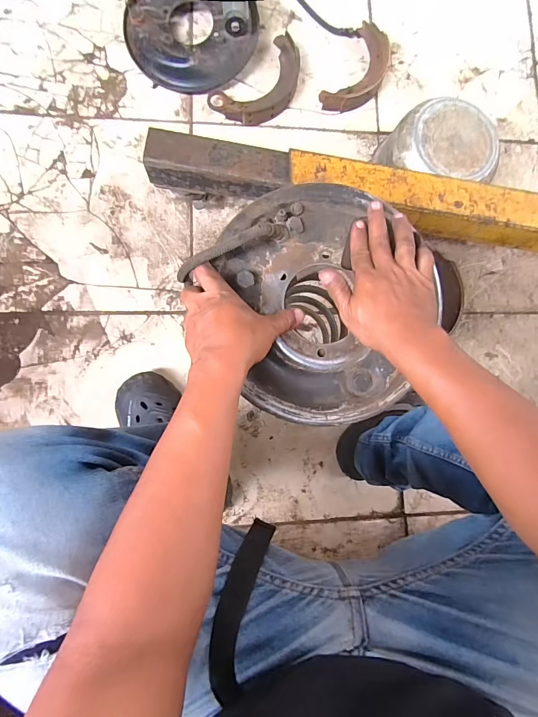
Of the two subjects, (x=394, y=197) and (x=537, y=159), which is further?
(x=537, y=159)

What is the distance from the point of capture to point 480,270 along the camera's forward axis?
78.0cm

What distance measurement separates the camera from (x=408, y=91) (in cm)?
79.0

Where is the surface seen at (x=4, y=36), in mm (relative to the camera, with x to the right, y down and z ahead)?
(-519, -631, 705)

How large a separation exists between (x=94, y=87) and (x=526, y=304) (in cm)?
100.9

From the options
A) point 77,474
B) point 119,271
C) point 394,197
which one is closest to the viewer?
point 77,474

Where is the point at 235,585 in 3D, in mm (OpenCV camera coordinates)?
(-29, 198, 313)

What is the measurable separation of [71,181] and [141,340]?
0.340 metres

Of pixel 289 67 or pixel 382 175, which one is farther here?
pixel 289 67

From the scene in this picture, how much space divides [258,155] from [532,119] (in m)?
0.704

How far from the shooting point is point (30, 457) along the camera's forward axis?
0.248 m

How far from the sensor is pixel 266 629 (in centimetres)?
31.1

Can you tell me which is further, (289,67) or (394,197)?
(289,67)

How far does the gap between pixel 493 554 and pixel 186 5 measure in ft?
3.519

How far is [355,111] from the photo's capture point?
0.770 m

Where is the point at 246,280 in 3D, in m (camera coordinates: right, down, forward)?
(-0.024, -0.085, 0.393)

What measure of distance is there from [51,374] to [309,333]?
492 millimetres

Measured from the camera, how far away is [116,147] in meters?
0.713

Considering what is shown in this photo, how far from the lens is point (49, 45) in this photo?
2.349 feet

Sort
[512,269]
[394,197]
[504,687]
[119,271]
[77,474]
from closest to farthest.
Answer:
[77,474] → [504,687] → [394,197] → [119,271] → [512,269]

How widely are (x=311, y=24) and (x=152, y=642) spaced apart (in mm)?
1064

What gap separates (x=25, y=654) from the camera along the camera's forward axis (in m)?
0.222

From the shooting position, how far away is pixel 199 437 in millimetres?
276
